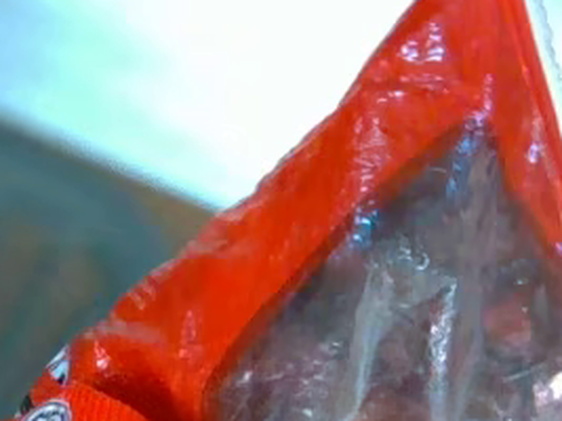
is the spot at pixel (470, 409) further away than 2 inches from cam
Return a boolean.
true
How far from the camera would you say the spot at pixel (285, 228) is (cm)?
10.2 centimetres
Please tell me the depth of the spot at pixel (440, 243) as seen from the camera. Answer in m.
0.100 metres
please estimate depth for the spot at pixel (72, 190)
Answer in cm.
65.4 centimetres
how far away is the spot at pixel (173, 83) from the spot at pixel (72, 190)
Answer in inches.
6.2 inches
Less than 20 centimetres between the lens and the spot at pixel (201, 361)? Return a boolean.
true
